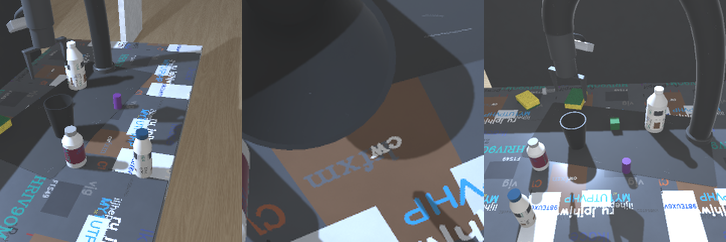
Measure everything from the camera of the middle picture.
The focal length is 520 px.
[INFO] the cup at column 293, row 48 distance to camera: 29.7 cm
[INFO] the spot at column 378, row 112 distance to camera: 37.1 cm
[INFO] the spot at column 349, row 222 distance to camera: 42.5 cm
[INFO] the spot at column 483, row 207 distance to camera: 43.4 cm
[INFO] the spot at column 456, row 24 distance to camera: 34.1 cm
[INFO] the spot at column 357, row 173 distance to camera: 39.8 cm
